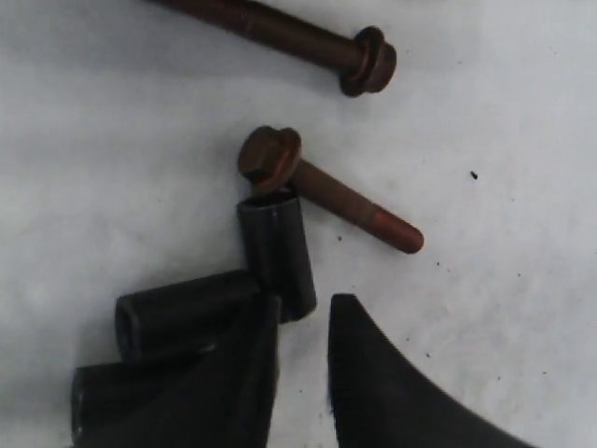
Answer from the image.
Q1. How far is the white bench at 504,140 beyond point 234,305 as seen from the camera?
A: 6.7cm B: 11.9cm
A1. A

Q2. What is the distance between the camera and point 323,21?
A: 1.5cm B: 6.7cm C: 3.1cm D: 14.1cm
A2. D

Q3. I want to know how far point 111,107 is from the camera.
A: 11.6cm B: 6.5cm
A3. A

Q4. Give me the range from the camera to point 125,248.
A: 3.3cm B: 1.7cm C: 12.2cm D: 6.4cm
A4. C

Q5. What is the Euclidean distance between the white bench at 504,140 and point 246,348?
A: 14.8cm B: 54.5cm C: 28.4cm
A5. A

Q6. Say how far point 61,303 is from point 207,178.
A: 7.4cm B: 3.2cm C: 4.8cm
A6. C

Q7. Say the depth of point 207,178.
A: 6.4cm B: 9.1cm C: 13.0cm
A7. C

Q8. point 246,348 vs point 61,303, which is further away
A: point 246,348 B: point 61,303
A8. B

